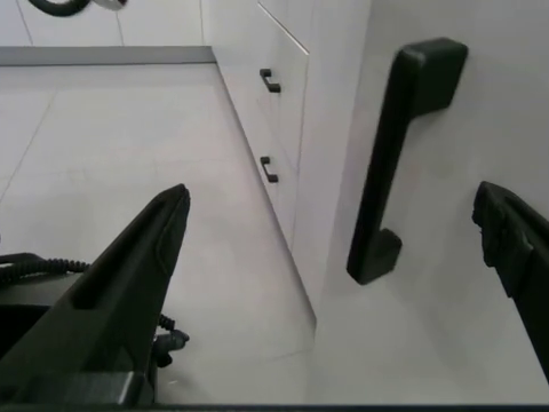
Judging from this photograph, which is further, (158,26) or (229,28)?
(158,26)

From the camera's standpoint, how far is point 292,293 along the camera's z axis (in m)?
0.842

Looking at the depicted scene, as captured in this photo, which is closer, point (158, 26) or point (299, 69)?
point (299, 69)

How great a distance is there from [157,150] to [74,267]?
0.729 m

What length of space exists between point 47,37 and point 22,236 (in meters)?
1.241

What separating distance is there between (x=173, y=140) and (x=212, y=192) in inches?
13.84

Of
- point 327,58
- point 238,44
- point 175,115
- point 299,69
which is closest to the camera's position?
point 327,58

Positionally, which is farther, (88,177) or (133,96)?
(133,96)

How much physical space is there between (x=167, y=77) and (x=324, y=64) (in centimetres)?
145.5

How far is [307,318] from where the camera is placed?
792 mm

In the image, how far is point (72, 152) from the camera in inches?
51.87

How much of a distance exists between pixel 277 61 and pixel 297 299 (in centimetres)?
51.0

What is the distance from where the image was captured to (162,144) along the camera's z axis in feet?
4.387

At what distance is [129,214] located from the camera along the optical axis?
1056 mm

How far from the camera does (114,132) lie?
1417 millimetres

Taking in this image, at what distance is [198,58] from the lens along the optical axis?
6.312 feet

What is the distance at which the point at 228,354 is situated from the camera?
0.747m

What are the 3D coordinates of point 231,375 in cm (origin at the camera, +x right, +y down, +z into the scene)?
(-8.0, 32.3, 71.4)

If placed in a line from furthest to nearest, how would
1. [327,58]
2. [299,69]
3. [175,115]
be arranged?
[175,115], [299,69], [327,58]

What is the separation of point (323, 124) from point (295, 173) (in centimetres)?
18.9

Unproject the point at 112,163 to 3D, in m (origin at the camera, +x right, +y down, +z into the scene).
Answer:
(-0.523, -0.139, 1.257)

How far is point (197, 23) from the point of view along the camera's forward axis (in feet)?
6.024

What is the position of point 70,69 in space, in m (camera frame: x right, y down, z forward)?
(-1.004, -0.677, 1.920)
